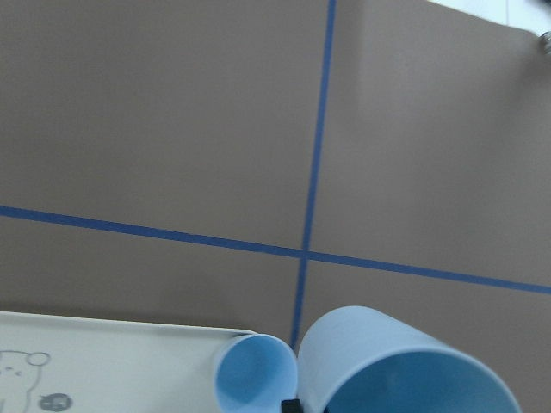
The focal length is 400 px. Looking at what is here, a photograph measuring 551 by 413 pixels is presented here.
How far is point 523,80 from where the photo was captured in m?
0.61

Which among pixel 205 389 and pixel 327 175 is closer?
pixel 205 389

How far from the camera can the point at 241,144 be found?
47.3 cm

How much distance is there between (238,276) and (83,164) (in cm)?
20.3

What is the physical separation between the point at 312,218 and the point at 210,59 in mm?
228

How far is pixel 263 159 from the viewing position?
47.7 centimetres

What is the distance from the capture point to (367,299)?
478 mm

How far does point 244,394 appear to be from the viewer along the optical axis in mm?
401

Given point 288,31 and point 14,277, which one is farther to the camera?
point 288,31

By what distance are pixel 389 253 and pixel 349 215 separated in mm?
69

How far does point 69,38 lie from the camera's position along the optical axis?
1.453 feet

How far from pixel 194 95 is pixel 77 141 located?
138 mm

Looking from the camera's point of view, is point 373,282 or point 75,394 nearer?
point 75,394

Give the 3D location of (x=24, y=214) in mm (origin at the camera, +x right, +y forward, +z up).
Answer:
(-250, 397, -6)

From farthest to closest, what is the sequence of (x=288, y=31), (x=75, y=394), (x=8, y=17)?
(x=288, y=31) → (x=8, y=17) → (x=75, y=394)

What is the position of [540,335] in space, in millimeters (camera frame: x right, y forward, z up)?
(355, 536, -170)

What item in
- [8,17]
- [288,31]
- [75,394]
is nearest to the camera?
[75,394]

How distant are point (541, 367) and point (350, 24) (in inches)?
20.73

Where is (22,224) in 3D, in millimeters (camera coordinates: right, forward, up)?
(-250, 395, -16)

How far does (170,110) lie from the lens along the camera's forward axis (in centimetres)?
45.7

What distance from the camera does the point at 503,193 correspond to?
22.16 inches

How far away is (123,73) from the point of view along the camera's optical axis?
1.481 ft

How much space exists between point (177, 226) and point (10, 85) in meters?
0.23
